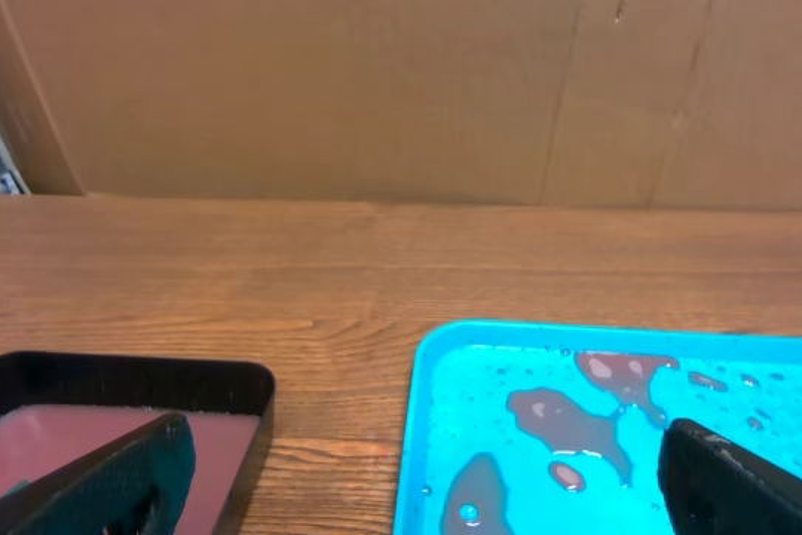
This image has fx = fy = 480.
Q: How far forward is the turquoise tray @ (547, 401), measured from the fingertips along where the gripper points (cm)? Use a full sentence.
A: In the pointing direction, the distance still to close between the jaws and the turquoise tray @ (547, 401) is 18.3 cm.
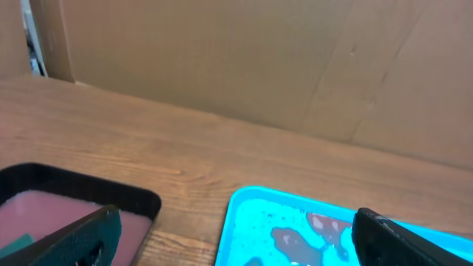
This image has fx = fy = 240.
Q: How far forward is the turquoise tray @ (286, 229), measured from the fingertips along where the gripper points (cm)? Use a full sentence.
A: In the pointing direction, the distance still to close between the jaws and the turquoise tray @ (286, 229) is 17.1 cm.
